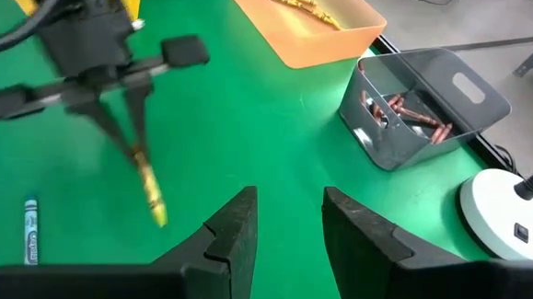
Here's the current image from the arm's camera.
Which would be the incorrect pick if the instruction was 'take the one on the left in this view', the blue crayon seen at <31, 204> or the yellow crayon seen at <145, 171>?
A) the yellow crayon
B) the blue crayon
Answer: A)
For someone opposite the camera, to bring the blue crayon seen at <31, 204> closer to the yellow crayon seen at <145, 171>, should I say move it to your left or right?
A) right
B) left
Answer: B)
